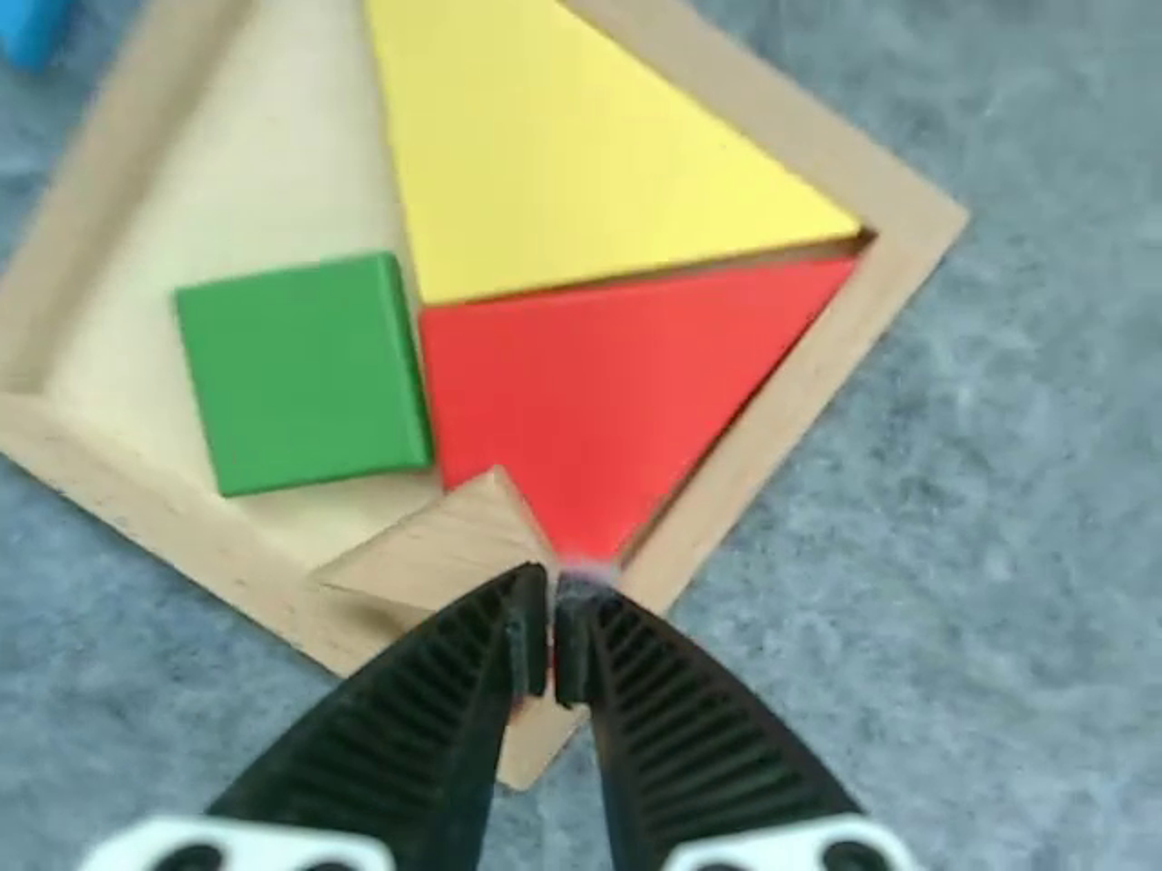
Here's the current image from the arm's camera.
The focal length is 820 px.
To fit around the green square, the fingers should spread 1.4 inches.
